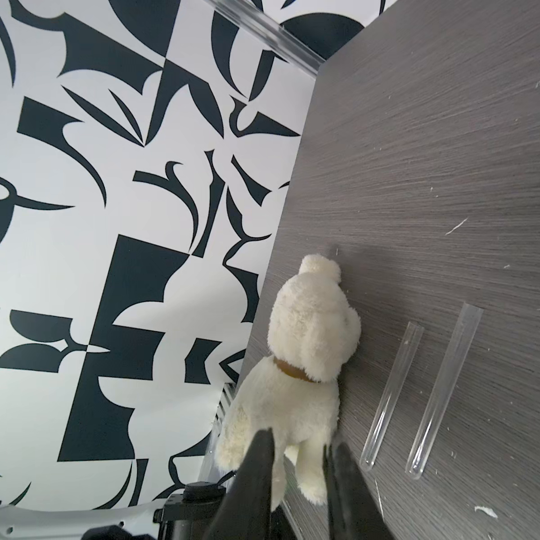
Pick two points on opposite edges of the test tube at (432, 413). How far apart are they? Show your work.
True size: about 15.4 cm
Endpoints: (410, 475), (473, 306)
Size in the image = sqrt((473 - 410)^2 + (475 - 306)^2) = 180 px
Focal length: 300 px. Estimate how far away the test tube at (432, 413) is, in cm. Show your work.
Distance = focal length * true size / size in the image = 300 * 15.4 / 180 = 25.7 cm
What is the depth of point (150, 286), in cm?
61.0
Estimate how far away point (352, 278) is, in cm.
41.6
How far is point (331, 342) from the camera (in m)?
0.30
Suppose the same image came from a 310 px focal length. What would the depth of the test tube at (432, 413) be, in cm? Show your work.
Distance = focal length * true size / size in the image = 310 * 15.4 / 180 = 26.5 cm
